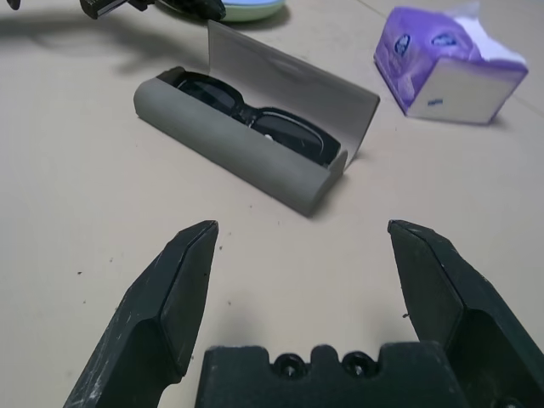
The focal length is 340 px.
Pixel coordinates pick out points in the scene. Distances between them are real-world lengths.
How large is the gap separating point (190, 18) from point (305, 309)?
1.215 feet

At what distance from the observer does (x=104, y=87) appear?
264mm

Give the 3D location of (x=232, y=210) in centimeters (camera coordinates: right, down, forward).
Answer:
(-2.2, 0.5, 20.3)

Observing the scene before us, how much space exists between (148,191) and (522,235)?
258 millimetres

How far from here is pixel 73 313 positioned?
14.4cm

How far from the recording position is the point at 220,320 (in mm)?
155

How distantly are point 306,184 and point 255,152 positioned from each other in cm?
3.9

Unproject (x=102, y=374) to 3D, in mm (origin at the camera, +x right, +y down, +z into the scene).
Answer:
(-32, 34, 64)

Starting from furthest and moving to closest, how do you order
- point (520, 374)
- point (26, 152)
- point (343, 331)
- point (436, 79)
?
point (436, 79) → point (26, 152) → point (343, 331) → point (520, 374)

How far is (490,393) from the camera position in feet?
0.233

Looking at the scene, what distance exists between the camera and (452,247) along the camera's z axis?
0.098 m

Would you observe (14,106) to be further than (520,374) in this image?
Yes

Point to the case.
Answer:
(247, 153)

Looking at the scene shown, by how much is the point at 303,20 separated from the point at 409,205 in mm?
339

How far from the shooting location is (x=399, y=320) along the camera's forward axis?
173mm

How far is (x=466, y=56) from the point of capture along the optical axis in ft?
0.945

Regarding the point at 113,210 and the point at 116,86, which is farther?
the point at 116,86

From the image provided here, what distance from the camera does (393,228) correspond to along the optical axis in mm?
120
